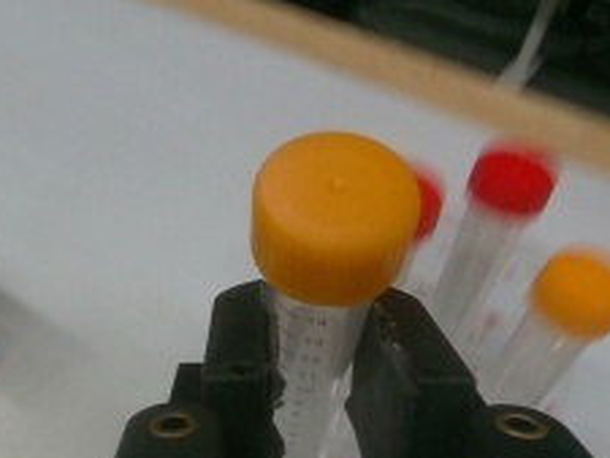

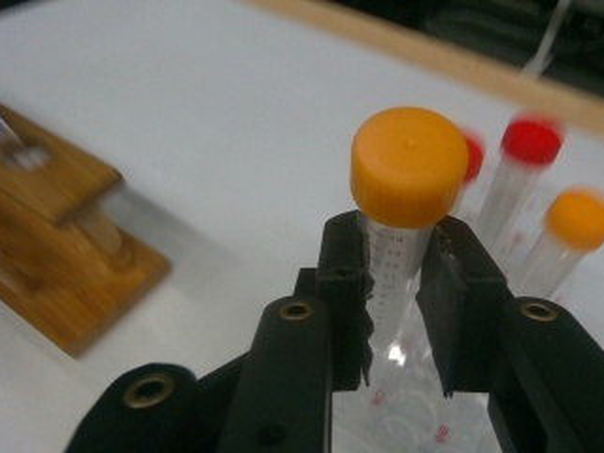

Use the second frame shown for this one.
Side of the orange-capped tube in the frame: right.
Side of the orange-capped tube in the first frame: right.
